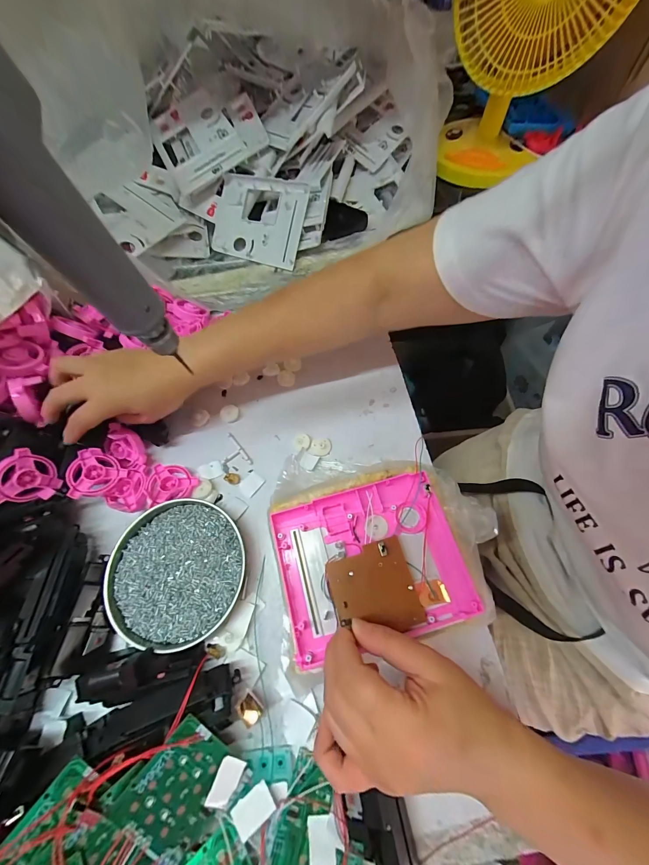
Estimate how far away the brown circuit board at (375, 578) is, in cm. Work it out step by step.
Edges: (369, 543), (402, 633)
True size ~ 8.6 cm
Size in the image = sqrt((402 - 369)**2 + (633 - 543)**2) = 96 px
Focal length ~ 310 px
Depth = focal length * true size / size in the image = 310 * 8.6 / 96 = 27.8 cm
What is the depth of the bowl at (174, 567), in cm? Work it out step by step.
Edges: (171, 500), (171, 653)
True size ~ 15.5 cm
Size in the image = 653 - 500 = 153 px
Depth = focal length * true size / size in the image = 310 * 15.5 / 153 = 31.4 cm
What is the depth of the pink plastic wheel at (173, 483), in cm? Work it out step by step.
Edges: (147, 485), (198, 485)
True size ~ 5.9 cm
Size in the image = 198 - 147 = 51 px
Depth = focal length * true size / size in the image = 310 * 5.9 / 51 = 35.9 cm
